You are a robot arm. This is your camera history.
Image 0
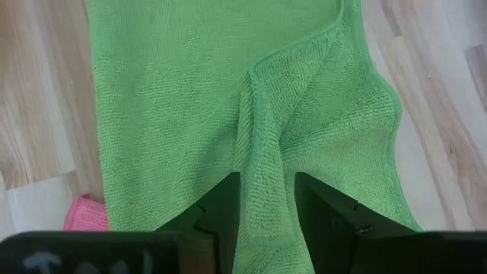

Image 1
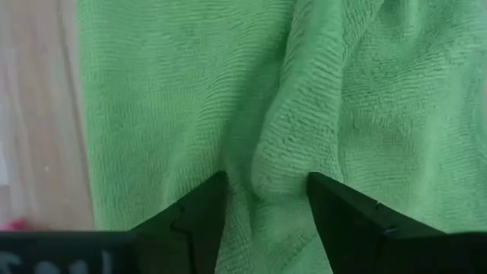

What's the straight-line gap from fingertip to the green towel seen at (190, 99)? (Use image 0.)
9.5 cm
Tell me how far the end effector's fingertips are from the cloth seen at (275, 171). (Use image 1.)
1.0 cm
